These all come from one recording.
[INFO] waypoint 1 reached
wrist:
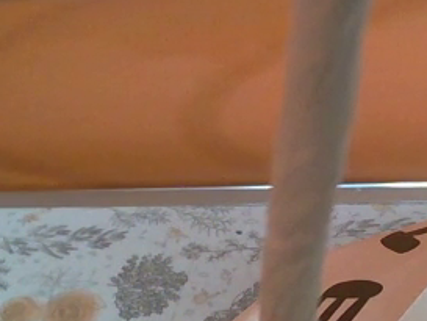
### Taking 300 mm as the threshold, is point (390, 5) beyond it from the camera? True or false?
true

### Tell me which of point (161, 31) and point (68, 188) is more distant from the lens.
point (68, 188)

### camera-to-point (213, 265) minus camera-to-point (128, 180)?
-112 mm

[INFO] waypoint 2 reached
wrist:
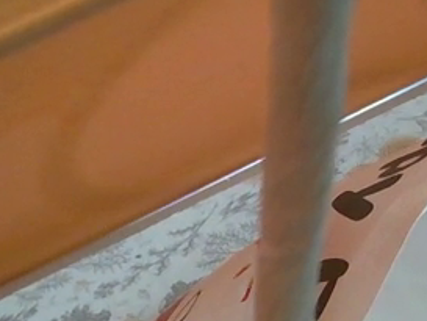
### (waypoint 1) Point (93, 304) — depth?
459 mm

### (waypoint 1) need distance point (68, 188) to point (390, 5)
338 mm

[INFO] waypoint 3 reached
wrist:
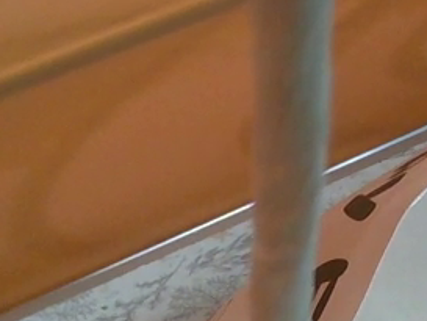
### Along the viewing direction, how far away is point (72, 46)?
502 mm

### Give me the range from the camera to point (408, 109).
625 mm

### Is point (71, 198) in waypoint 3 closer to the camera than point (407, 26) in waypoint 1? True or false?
false

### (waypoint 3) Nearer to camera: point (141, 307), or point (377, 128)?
point (141, 307)

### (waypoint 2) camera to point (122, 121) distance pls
548 mm

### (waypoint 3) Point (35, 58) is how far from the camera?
498 mm

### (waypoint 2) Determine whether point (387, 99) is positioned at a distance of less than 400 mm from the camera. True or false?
false

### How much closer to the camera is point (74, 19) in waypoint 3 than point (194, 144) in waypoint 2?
84 mm

